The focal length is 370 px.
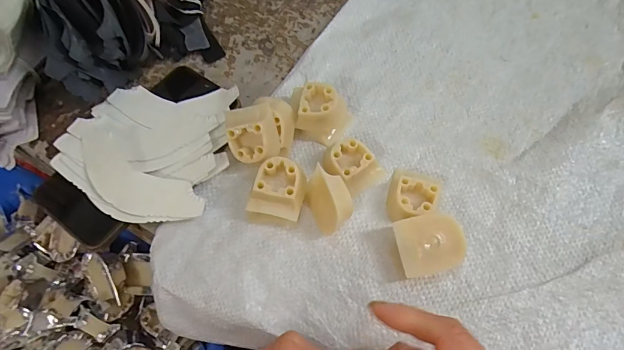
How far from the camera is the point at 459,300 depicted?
24.7 centimetres

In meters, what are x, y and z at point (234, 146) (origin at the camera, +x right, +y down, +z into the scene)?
(-0.059, -0.022, 0.282)

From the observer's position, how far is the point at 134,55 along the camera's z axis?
335 mm

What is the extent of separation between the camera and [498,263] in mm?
260

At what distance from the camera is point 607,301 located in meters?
0.24

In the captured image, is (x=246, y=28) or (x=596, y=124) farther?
(x=246, y=28)

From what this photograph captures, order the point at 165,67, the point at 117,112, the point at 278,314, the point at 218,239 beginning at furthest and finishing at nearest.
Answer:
the point at 165,67 → the point at 117,112 → the point at 218,239 → the point at 278,314

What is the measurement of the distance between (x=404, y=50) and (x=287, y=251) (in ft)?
0.71

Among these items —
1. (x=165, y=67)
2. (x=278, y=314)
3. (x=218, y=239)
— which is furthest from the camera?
(x=165, y=67)

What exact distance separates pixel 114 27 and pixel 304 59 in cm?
15.9

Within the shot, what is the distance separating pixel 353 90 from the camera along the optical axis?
0.33 metres

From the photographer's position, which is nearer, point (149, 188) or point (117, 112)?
point (149, 188)

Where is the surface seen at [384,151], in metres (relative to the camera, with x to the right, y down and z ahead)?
(0.060, -0.019, 0.301)

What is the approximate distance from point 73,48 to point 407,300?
313 millimetres

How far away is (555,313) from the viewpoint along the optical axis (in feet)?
0.80

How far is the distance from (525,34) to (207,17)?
1.033 ft

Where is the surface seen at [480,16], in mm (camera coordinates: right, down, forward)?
(166, -157, 361)

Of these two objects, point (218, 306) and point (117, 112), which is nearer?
point (218, 306)

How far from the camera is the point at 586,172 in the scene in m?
0.28

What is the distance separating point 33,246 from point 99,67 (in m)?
0.21

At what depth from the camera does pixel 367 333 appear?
24.1cm

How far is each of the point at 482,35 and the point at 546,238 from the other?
200 mm

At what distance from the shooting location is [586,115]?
300mm
